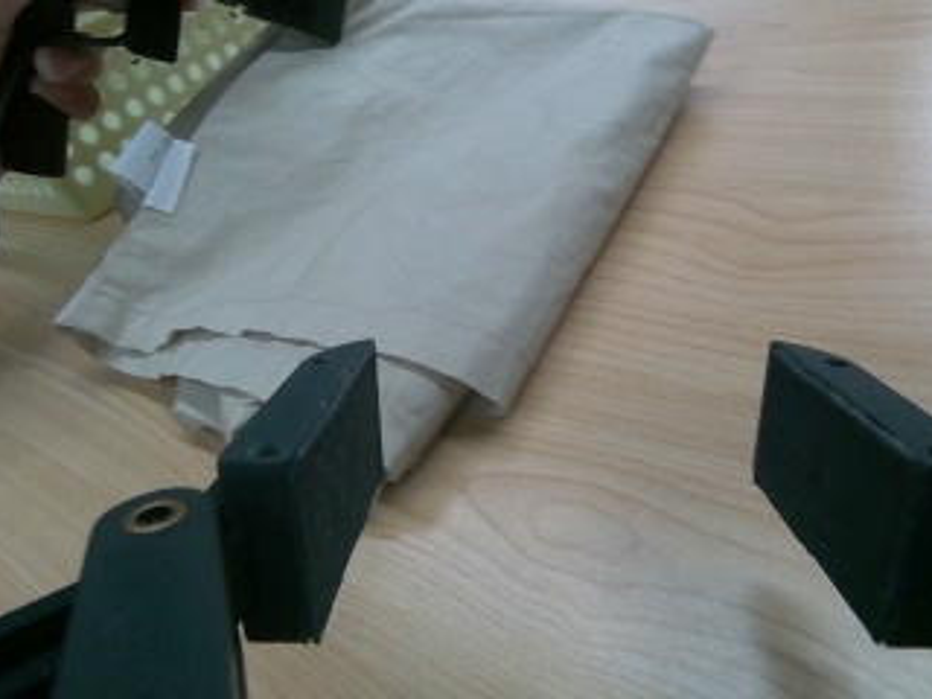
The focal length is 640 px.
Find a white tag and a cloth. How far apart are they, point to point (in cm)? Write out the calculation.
White tag: pixel (152, 161), depth ~ 24.3 cm
Cloth: pixel (423, 155), depth ~ 24.1 cm
Difference across the image ~ 10.5 cm
Depth difference = 24.3 - 24.1 = 0.2 cm
Straight-line distance = sqrt(difference across the image**2 + depth difference**2) = sqrt(10.5**2 + 0.2**2) = 10.5 cm
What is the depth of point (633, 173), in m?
0.21
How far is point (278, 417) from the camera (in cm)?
7.6
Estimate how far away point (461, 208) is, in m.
0.20
